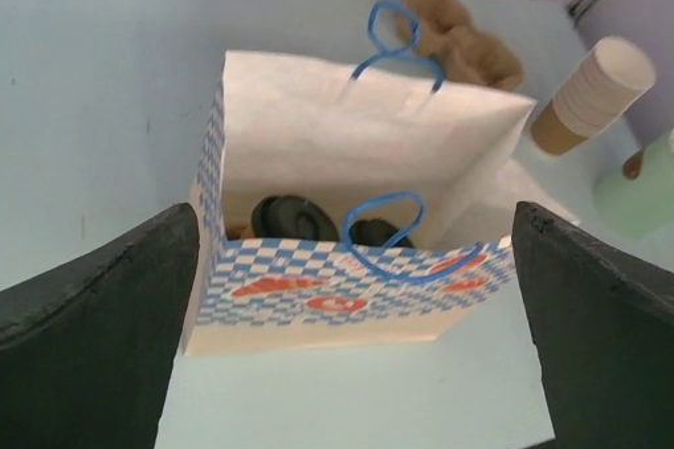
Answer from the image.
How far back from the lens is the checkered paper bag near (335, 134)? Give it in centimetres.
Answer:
roughly 53.4 cm
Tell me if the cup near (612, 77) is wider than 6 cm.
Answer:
yes
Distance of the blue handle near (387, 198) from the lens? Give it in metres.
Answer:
roughly 0.611 m
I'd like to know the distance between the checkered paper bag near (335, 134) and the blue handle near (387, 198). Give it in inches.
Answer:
roughly 4.5 in
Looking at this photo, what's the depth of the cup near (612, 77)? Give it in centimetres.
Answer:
roughly 72.4 cm
